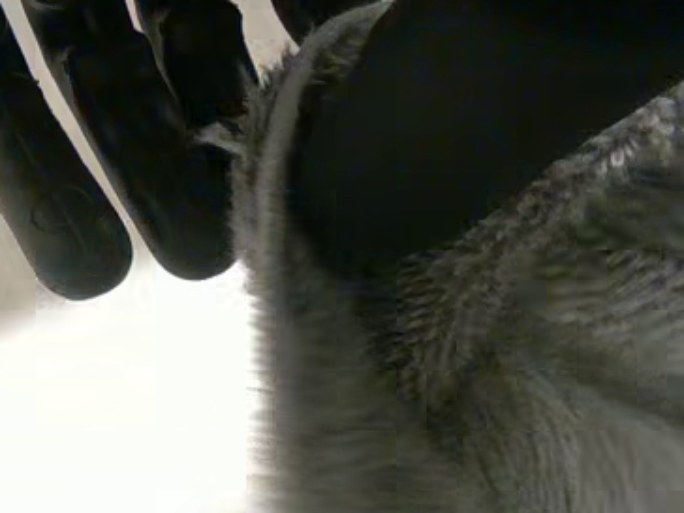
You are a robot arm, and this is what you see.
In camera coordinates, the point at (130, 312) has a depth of 53 cm.
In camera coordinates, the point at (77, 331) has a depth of 53 cm.
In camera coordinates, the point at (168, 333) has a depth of 49 cm.
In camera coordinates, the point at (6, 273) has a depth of 51 cm.
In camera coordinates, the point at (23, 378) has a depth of 48 cm.
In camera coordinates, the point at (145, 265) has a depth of 56 cm.
